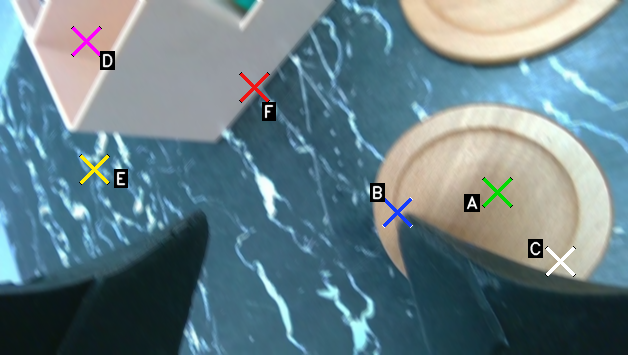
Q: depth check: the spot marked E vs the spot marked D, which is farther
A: The spot marked E.
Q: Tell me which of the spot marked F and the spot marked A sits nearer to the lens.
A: The spot marked A.
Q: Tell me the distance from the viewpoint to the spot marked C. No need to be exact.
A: 12 cm.
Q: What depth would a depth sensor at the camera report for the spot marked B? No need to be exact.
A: 15 cm.
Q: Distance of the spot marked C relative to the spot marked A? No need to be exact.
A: 3 cm.
